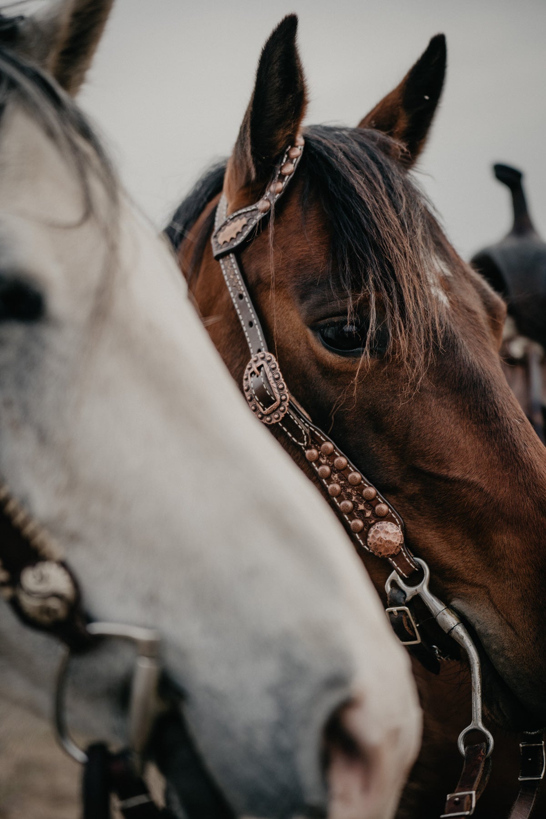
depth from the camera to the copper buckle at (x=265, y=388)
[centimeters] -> approx. 58.5cm
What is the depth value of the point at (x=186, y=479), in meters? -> approx. 0.395m
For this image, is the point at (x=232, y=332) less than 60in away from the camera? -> yes
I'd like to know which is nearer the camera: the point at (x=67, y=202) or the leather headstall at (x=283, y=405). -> the point at (x=67, y=202)
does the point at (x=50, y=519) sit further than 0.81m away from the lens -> no
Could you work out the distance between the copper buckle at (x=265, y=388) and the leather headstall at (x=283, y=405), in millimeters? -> approx. 19mm
